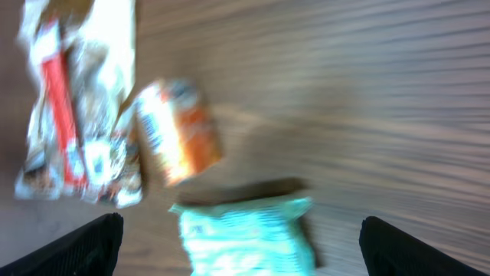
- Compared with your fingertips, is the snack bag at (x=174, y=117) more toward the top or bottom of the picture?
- The snack bag at (x=174, y=117) is nearer the top of the picture than the fingertips.
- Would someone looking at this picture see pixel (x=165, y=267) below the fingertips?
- Yes.
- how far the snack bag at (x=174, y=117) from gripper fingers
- It measures 10.9 cm.
